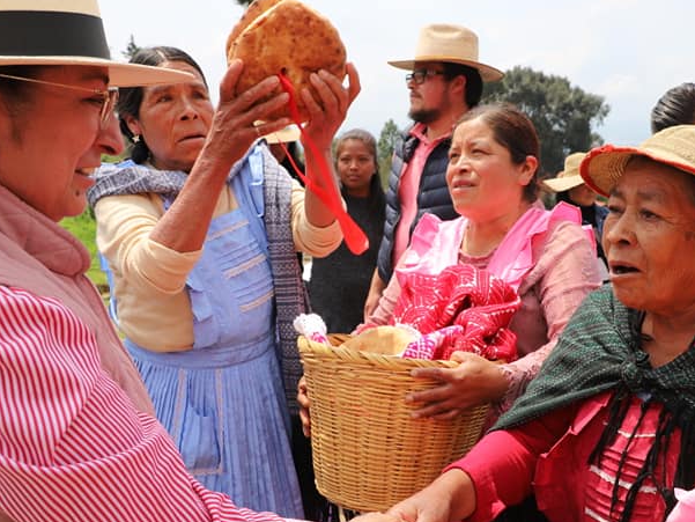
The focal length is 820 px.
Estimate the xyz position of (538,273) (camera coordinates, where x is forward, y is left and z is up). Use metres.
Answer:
(2.78, -0.65, -0.04)

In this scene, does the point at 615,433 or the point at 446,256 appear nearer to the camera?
the point at 615,433

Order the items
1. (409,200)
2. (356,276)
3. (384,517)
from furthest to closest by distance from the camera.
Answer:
(356,276) > (409,200) > (384,517)

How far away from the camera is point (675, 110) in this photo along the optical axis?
14.2 feet

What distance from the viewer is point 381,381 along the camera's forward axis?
7.59 ft

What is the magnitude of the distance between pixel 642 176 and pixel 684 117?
240 cm

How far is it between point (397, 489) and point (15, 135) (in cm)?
146

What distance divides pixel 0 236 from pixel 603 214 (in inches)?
218

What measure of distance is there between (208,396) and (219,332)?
0.24 meters

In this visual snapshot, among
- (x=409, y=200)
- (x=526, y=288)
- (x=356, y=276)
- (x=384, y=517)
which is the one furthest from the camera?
(x=356, y=276)

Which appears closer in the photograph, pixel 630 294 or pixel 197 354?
pixel 630 294

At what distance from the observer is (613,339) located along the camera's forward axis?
2256mm

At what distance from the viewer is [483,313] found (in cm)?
264

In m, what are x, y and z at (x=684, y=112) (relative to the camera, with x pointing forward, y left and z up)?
(4.30, -1.78, 0.79)

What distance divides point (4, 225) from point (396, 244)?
3.26 metres

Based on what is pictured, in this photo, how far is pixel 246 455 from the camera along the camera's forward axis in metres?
3.01

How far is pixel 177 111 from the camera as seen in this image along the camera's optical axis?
3.08 metres

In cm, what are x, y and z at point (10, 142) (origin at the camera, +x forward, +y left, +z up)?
(155, 61, 21)

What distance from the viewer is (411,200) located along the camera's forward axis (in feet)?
15.3

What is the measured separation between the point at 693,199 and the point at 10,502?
1721mm

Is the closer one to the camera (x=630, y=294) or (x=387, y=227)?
(x=630, y=294)

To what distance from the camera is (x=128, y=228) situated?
287 centimetres

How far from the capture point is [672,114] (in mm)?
4325
